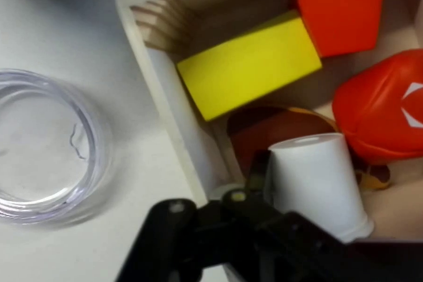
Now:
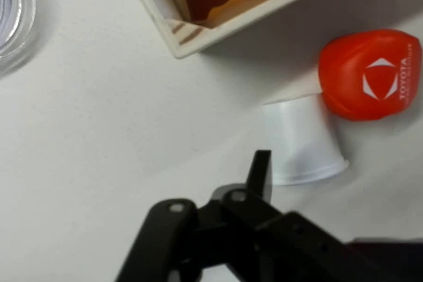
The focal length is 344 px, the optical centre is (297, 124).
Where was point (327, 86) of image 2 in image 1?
moved
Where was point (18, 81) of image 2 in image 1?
[72, 235]
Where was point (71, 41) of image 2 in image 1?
[136, 211]
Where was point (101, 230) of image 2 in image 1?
out of view
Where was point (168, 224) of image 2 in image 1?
on the gripper
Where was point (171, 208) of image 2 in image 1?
on the gripper
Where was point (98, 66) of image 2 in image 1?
hidden
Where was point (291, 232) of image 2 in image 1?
on the gripper
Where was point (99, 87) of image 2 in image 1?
hidden
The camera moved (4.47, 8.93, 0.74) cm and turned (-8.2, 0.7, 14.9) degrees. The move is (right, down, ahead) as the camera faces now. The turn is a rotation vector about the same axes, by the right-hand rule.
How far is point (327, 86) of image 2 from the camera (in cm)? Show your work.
In image 1: it moved, so can't triangulate
Depth: about 19.4 cm
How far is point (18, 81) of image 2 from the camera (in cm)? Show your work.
In image 1: (72, 235)
Lens distortion: small
With the camera's turn undone = (72, 235) rotated by (8.2, -0.7, -14.9) degrees = (105, 236)
Parallax in y = 236 - 81 = 155 px
Pixels from centre = 236 - 124 = 112 px
Depth = (focal length * move down - pixels from centre * move ahead) / parallax = (344 * 8.93 - 112 * 0.74) / 155 = (3071.92 - 82.88) / 155 = 2989.04 / 155 = 19.3 cm
